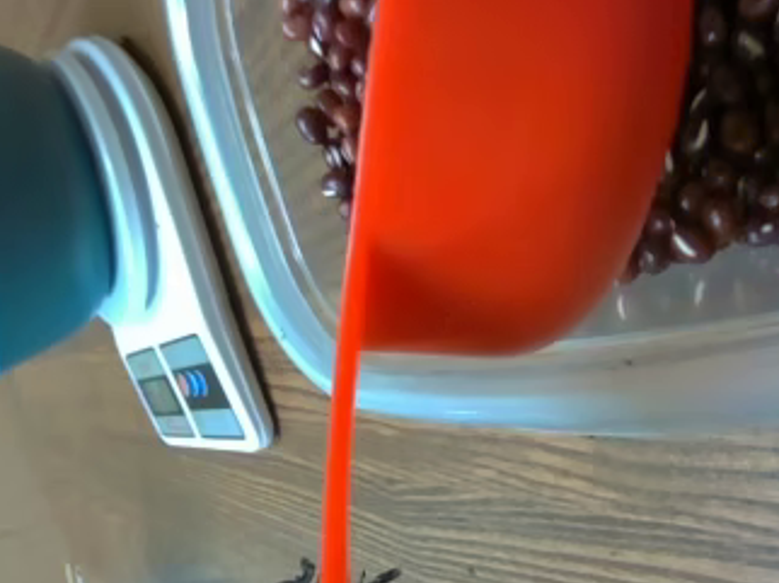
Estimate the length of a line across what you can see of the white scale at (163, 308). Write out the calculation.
Actual size ~ 21.1 cm
Edges: (75, 42), (213, 448)
Apparent size = sqrt((213 - 75)**2 + (448 - 42)**2) = 429 px
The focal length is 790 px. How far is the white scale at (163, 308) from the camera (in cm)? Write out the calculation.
Distance = focal length * actual size / apparent size = 790 * 21.1 / 429 = 38.9 cm
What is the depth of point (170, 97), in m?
0.365
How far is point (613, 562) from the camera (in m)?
0.211
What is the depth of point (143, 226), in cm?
36.1
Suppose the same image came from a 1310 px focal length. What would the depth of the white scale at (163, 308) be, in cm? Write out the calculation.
Distance = focal length * actual size / apparent size = 1310 * 21.1 / 429 = 64.4 cm
